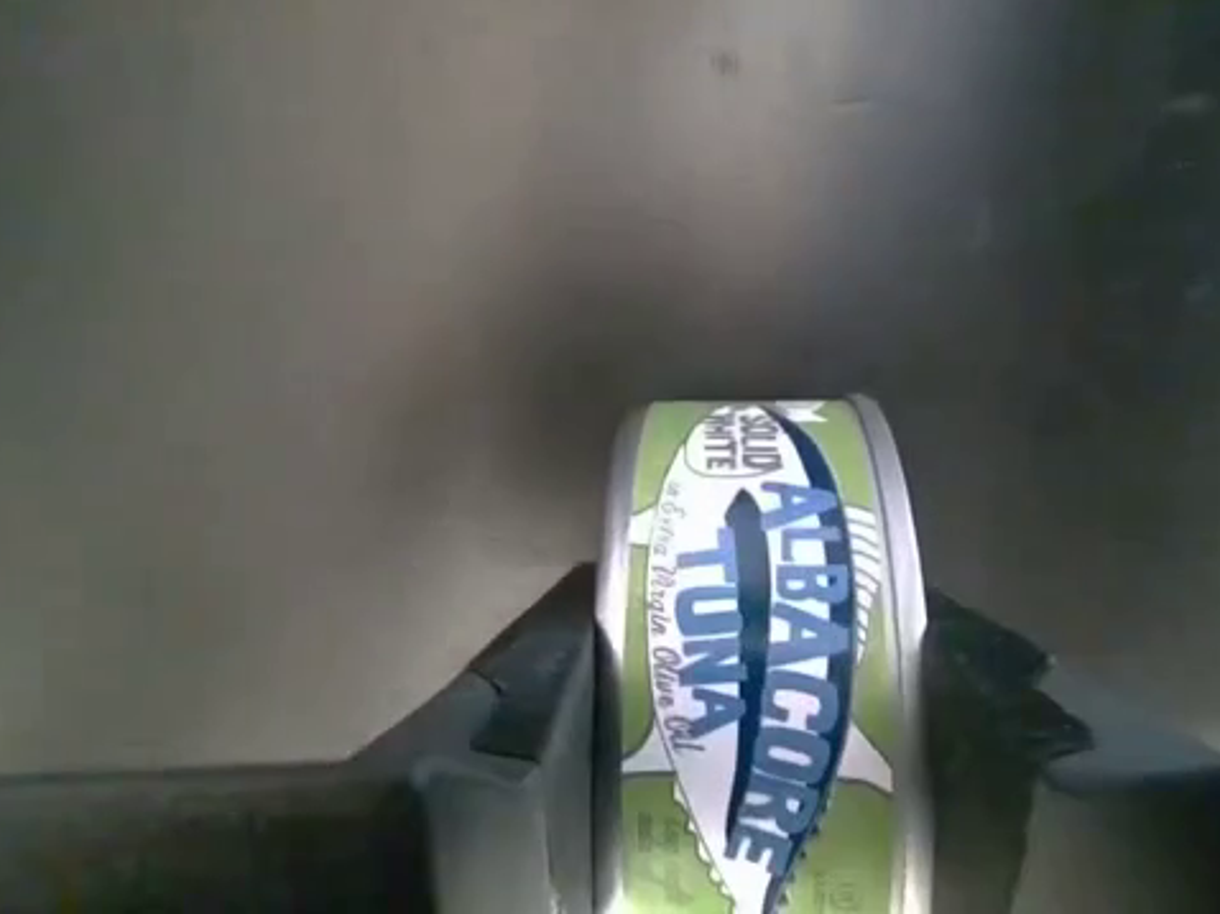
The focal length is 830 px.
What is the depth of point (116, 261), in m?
0.148
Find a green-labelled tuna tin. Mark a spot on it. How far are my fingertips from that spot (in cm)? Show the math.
Where the fingertips would meet: at (750, 597), depth ≈ 10.9 cm
Green-labelled tuna tin: at (759, 585), depth ≈ 8.6 cm
Forward = object depth - fingertip depth = 8.6 - 10.9 = -2.3 cm
Right of the fingertips ≈ -0.1 cm
Down from the fingertips ≈ -0.5 cm
Total distance = sqrt(forward^2 + right^2 + down^2) = sqrt((-2.3)^2 + (-0.1)^2 + (-0.5)^2) = 2.4 cm
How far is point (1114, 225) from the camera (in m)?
0.157
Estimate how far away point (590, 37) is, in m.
0.146
